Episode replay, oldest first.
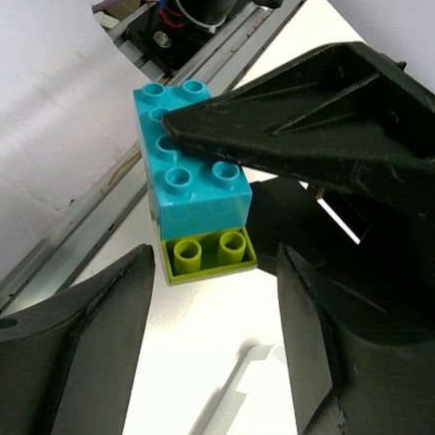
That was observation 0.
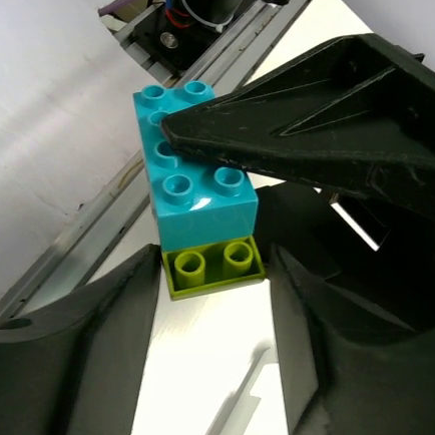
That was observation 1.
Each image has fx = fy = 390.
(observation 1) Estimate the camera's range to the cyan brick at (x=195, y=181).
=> 12.4 cm
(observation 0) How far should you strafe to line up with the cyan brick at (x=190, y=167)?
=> left by 0.8 cm
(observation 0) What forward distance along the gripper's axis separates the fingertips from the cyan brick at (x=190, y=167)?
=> 1.6 cm
